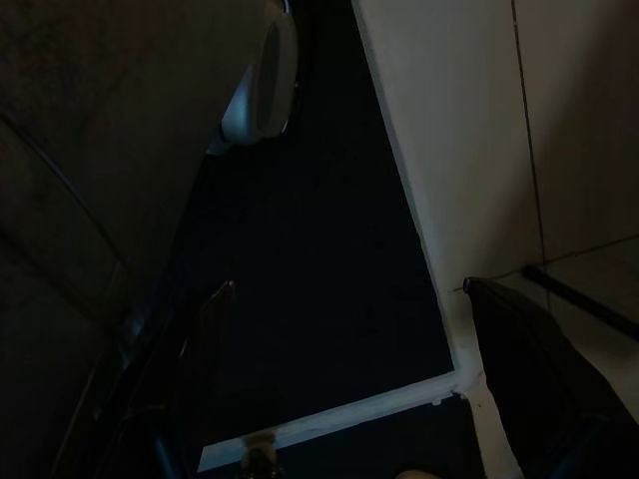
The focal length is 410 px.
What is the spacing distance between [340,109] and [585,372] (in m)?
0.496

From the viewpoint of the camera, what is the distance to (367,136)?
54.2cm

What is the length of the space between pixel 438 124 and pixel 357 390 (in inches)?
16.69

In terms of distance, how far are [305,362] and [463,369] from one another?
0.250m

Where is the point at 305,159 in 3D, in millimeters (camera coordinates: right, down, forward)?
(-20, -101, 549)

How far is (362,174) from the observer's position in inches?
21.85

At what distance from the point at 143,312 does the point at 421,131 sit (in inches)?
20.07

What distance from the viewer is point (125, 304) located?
0.084 m

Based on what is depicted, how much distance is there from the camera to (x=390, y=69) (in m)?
0.521

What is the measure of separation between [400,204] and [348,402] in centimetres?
33.4

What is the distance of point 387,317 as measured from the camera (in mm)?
614

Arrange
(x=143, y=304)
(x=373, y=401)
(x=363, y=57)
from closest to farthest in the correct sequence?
(x=143, y=304) → (x=363, y=57) → (x=373, y=401)

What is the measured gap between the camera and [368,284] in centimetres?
60.0

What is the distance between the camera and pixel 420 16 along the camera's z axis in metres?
0.505

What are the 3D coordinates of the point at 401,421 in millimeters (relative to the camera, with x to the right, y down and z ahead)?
(135, 307, 661)

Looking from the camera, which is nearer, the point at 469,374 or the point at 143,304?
the point at 143,304

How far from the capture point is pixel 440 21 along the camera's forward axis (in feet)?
1.666

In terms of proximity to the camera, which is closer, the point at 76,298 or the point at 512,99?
the point at 76,298

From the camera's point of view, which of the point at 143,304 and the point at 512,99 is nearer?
the point at 143,304

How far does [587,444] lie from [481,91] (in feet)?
1.789

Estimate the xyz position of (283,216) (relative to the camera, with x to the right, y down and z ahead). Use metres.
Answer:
(-0.051, -0.025, 0.571)

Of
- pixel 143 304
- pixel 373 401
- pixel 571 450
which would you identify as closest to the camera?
pixel 571 450

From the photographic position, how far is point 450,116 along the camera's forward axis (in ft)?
1.767
